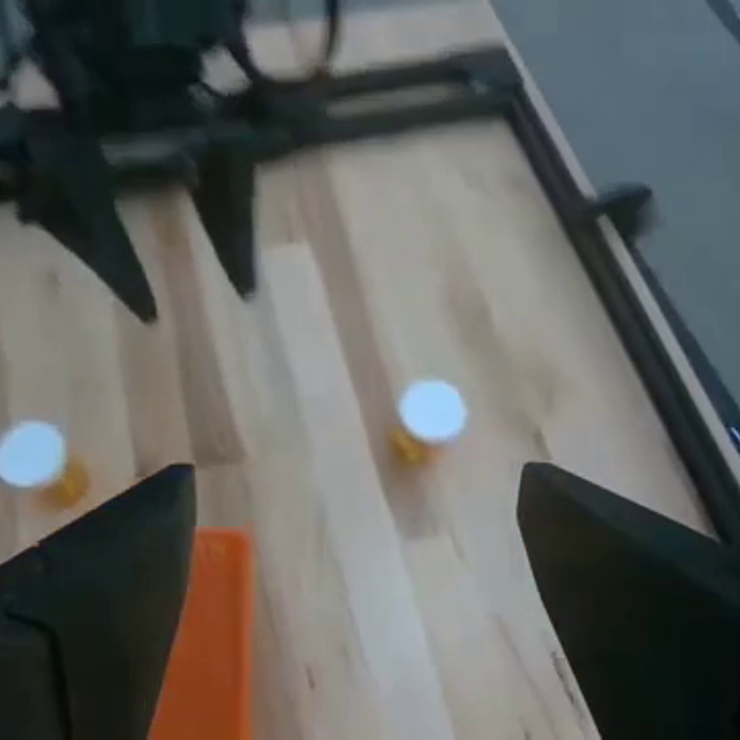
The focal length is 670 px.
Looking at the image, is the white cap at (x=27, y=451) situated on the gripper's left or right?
Left!
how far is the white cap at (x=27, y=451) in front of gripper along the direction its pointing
The white cap at (x=27, y=451) is 11.4 inches ahead.
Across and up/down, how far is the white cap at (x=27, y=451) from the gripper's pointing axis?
Go 7.3 inches left and 5.6 inches down.
